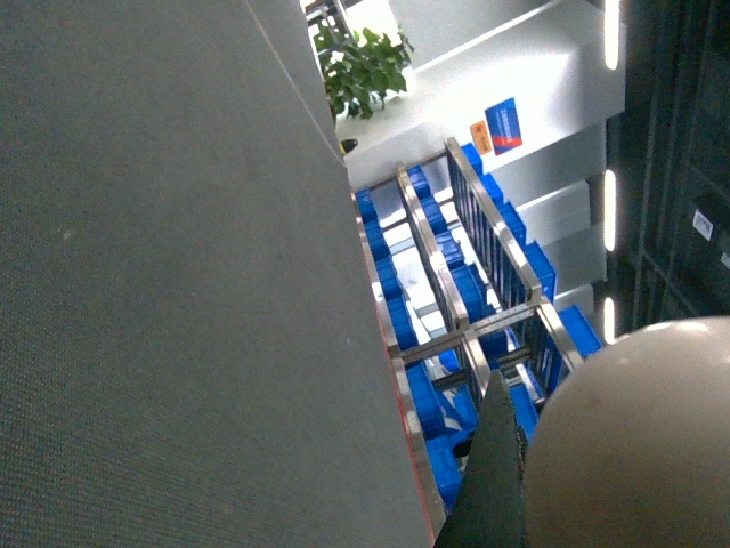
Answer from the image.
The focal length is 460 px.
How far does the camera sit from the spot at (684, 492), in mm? about 65 mm
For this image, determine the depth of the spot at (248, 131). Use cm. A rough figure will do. about 69 cm
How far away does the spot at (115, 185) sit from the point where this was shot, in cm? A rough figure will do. about 34 cm
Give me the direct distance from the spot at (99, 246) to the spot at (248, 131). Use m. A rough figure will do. about 0.44 m
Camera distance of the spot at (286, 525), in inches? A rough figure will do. about 16 in
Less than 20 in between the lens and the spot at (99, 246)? yes
